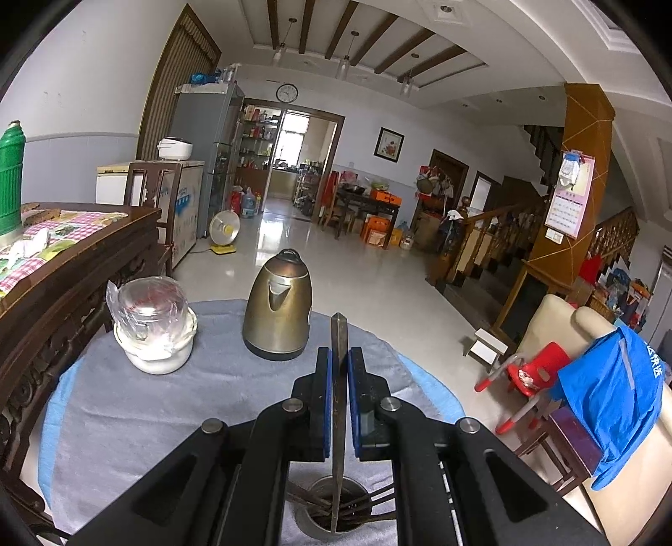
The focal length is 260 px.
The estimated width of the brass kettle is 132mm.
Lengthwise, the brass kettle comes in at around 239mm.
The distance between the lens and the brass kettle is 504mm.
